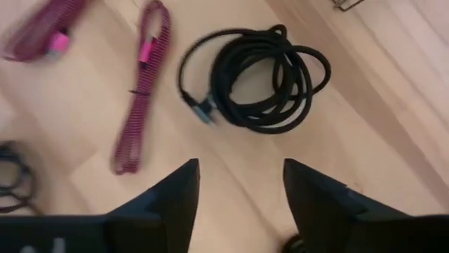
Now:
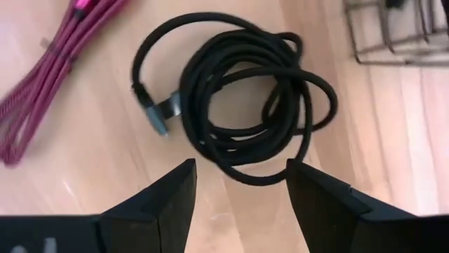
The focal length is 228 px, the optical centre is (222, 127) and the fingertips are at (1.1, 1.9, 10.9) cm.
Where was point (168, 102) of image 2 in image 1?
[207, 100]
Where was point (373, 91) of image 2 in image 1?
[369, 27]
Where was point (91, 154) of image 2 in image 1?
[177, 153]
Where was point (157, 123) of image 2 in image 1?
[204, 116]
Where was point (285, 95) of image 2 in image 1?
[284, 67]
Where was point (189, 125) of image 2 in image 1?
[223, 111]
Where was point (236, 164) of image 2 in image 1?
[261, 124]
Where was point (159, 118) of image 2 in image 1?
[204, 113]
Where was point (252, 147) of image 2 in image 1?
[270, 111]
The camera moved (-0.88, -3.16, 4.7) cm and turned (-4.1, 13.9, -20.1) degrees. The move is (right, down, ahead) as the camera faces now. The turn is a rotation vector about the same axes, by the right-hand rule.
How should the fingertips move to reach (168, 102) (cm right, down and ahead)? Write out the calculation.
In image 1: (207, 100)
Lens distortion: small
With the camera's turn undone = (207, 100) rotated by (4.1, -13.9, 20.1) degrees = (164, 68)
Parallax in y = 68 - 102 = -34 px
Pixels from centre = 68 - 127 = -59 px
Depth = (focal length * move down - pixels from centre * move ahead) / parallax = (228 * (-3.16) - (-59) * 4.7) / (-34) = (-720.48 - (-277.3)) / (-34) = -443.18 / (-34) = 13.0 cm
Right of the camera = (x - centre x) * depth / focal length = (168 - 222) * 13.0 / 228 = -3.1 cm
Down from the camera = (y - centre y) * depth / focal length = (102 - 127) * 13.0 / 228 = -1.4 cm
From the fingertips = (right, down, depth) - fingertips = (-3.1, -1.4, 13.0) - (1.1, 1.9, 10.9) = (-4.2, -3.3, 2.1) cm
Between the fingers? no
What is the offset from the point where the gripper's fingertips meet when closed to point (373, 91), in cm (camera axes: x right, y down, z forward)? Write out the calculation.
In image 1: (369, 27)
Lens distortion: small
With the camera's turn undone = (369, 27) rotated by (4.1, -13.9, 20.1) degrees = (328, 64)
Parallax in x = 328 - 373 = -45 px
Pixels from centre = 328 - 222 = 106 px
Depth = (focal length * move right - pixels from centre * move ahead) / parallax = (228 * (-0.88) - 106 * 4.7) / (-45) = (-200.64 - 498.2) / (-45) = -698.84 / (-45) = 15.5 cm
Right of the camera = (x - centre x) * depth / focal length = (373 - 222) * 15.5 / 228 = 10.3 cm
Down from the camera = (y - centre y) * depth / focal length = (91 - 127) * 15.5 / 228 = -2.4 cm
From the fingertips = (right, down, depth) - fingertips = (10.3, -2.4, 15.5) - (1.1, 1.9, 10.9) = (9.2, -4.3, 4.6) cm
Between the fingers? no
